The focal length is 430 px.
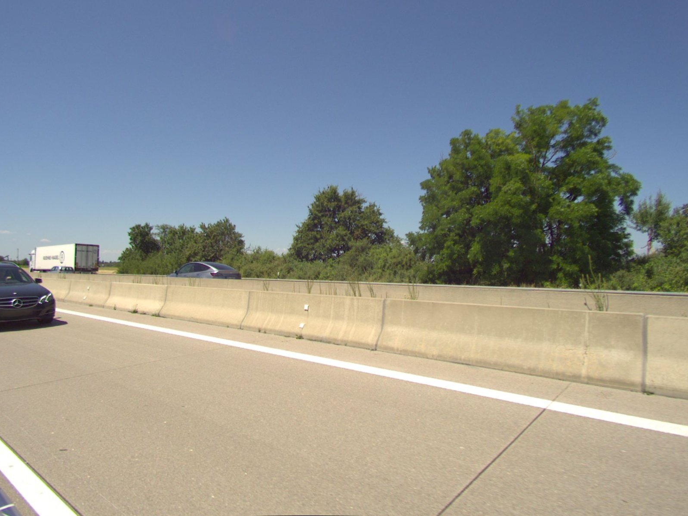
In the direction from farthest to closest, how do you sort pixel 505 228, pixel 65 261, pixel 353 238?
pixel 65 261, pixel 353 238, pixel 505 228

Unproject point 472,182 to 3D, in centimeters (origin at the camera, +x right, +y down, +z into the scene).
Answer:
(977, -564, 3365)

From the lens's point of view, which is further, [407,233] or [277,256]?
[277,256]

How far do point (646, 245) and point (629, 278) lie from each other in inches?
366

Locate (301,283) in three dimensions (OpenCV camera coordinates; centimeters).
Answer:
(-117, 67, 1148)

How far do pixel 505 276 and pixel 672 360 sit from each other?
2612 centimetres

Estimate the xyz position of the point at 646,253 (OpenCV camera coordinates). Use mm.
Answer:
(21549, -360, 32499)

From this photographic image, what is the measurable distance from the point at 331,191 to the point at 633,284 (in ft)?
93.3

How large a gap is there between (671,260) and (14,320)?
32.6 metres

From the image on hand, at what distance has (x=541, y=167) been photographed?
30794 mm

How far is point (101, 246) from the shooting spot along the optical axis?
46277 mm

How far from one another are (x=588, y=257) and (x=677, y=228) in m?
5.12

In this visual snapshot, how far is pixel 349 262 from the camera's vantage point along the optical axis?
39824 mm

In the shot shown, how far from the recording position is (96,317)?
11086mm

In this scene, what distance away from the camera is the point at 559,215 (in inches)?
1067

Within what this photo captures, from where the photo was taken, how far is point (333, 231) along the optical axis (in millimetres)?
46148

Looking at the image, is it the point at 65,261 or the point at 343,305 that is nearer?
the point at 343,305

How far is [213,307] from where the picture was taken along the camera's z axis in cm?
1008

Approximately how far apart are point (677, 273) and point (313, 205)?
34.0 m

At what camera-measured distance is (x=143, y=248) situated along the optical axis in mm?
66459

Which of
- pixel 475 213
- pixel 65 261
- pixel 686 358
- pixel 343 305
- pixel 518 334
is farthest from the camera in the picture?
pixel 65 261

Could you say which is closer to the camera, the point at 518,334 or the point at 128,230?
the point at 518,334

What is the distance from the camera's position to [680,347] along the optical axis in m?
5.00
